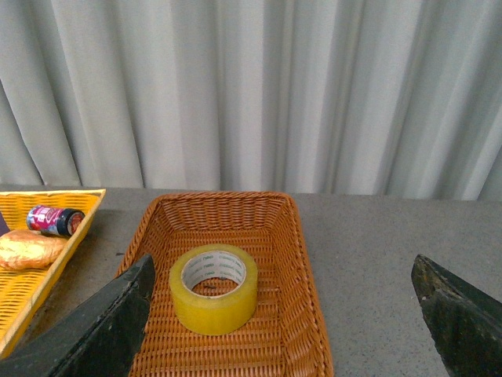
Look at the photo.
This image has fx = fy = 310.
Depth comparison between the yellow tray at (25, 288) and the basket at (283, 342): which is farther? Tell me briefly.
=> The yellow tray is further.
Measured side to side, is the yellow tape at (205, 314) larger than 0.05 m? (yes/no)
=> Yes.
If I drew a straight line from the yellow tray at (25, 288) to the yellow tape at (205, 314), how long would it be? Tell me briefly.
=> Looks like 0.285 m.
